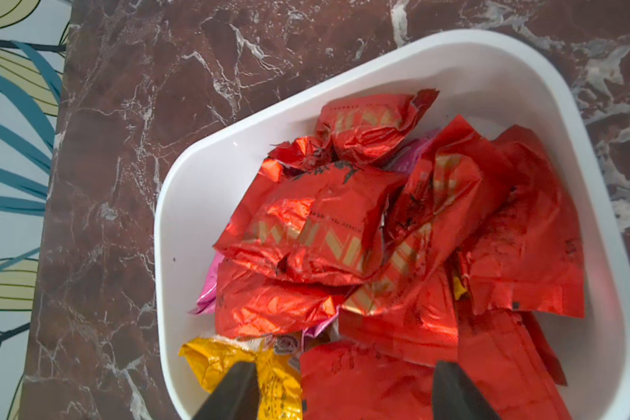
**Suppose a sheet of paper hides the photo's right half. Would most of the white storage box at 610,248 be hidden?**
yes

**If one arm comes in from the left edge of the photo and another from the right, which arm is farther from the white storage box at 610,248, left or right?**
left

